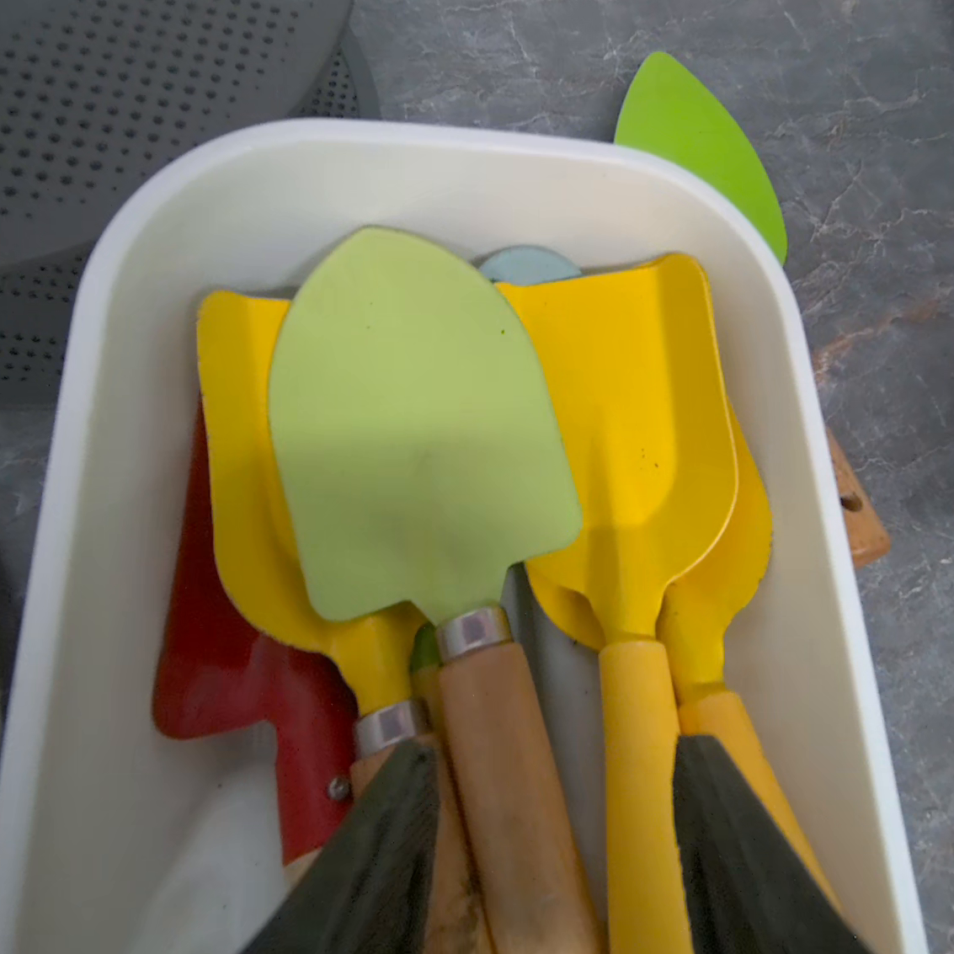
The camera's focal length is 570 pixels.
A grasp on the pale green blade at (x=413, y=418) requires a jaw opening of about 7.0 cm.
